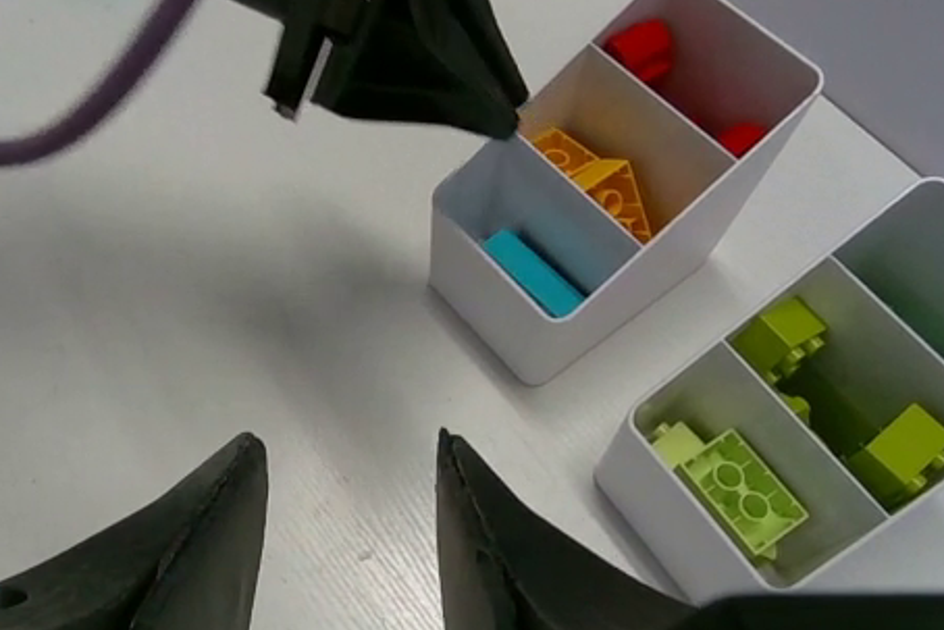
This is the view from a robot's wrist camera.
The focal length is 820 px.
<question>To spot the small lime-green studded plastic brick at <905, 456> near the end of an edge-to-edge sweep of the photo, should the sweep begin at the right or left edge?</question>
<answer>left</answer>
<question>Which side of the frame, right or left, would you cut away to lose the red lego at <641, 48> while keeping the small lime-green studded plastic brick at <905, 456>?</question>
<answer>left</answer>
<question>Should a planner that only sees the right half of the picture be able to grasp the red lego at <641, 48>?</question>
<answer>yes</answer>
